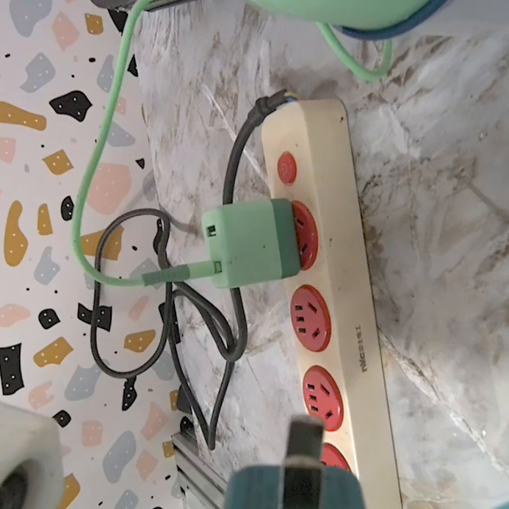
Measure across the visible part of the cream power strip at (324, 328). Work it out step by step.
Physical size ≈ 4.8 cm
Edges: (294, 333), (375, 320)
Apparent size = √((375 − 294)² + (333 − 320)²) = 82 px
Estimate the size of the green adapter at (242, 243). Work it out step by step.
Physical size ≈ 4.8 cm
Edges: (208, 249), (295, 235)
Apparent size = √((295 − 208)² + (249 − 235)²) = 88 px
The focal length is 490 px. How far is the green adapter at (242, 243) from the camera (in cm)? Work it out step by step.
Distance = focal length × physical size ÷ apparent size = 490 × 4.8 ÷ 88 = 26.7 cm
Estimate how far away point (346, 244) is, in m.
0.267
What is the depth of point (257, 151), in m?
0.352
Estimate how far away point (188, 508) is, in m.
0.668
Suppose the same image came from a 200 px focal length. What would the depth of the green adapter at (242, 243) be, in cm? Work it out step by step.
Distance = focal length × physical size ÷ apparent size = 200 × 4.8 ÷ 88 = 10.9 cm
